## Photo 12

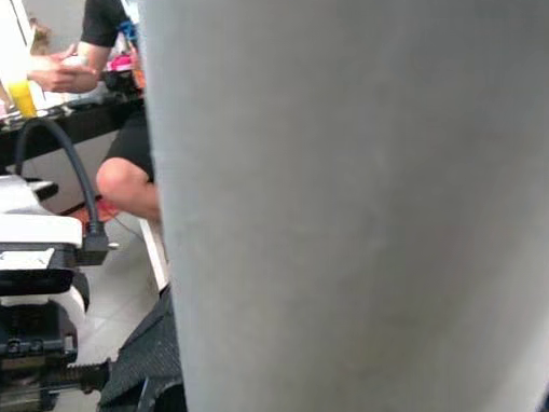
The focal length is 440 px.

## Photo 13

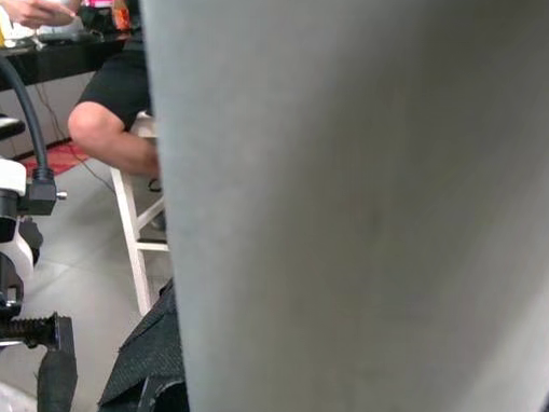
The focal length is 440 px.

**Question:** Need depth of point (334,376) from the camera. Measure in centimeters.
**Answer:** Approximately 5.3cm.

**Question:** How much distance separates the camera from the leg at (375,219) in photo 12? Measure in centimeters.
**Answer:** It's 4.3cm away.

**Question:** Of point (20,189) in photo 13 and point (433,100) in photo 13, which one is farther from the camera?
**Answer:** I think point (20,189) in photo 13.

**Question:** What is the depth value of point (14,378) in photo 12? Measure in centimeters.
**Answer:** Roughly 23.8cm.

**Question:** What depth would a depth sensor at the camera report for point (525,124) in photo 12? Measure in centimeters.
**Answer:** Its depth is about 4.0cm.

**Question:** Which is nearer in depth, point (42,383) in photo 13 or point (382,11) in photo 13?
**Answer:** Closer: point (382,11) in photo 13

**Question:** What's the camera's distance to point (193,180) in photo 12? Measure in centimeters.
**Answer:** The depth is 4.9cm.

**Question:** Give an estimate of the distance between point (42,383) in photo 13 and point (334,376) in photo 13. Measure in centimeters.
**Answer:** 18.0cm

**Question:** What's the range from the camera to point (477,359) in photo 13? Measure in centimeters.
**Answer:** Close to 5.1cm.

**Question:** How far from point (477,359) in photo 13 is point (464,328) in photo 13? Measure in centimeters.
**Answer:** About 0.6cm, straight-line.

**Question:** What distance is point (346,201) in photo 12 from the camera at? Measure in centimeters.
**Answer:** Depth: 4.2cm.

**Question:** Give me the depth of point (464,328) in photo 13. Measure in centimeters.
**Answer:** I'd say 4.9cm.

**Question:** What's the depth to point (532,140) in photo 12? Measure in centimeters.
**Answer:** Around 4.1cm.

